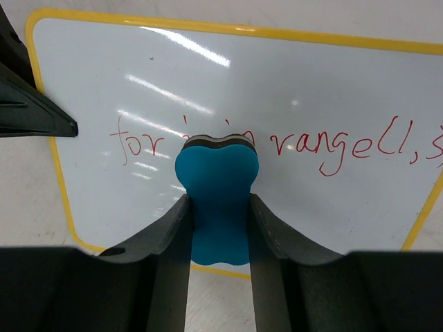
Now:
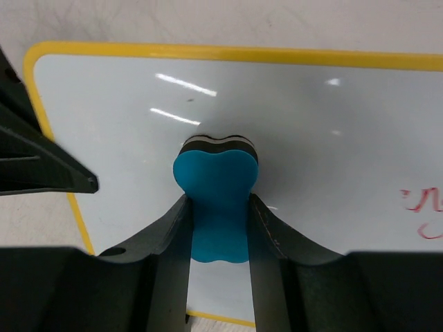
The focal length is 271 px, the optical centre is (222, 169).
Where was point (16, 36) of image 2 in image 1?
[30, 7]
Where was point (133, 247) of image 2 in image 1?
on the gripper
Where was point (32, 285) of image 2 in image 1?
on the gripper
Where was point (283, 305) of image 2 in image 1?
on the gripper
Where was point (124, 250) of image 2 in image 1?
on the gripper
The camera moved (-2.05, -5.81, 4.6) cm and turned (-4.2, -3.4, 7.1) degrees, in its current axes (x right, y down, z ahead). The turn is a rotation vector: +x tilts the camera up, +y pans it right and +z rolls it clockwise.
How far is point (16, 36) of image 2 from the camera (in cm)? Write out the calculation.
In image 1: (30, 7)
Lens distortion: small
Without the rotation = (30, 7) rotated by (4.2, 3.4, -7.1) degrees = (26, 11)
Shift in y = 11 - 36 = -25 px
Pixels from centre = 11 - 169 = -158 px
Depth = (focal length * move down - pixels from centre * move ahead) / shift = (271 * (-5.81) - (-158) * 4.6) / (-25) = (-1574.51 - (-726.8)) / (-25) = -847.71 / (-25) = 33.9 cm
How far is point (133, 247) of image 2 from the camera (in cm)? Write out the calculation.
In image 1: it moves with the camera, so can't triangulate
Estimated depth ~ 7.9 cm
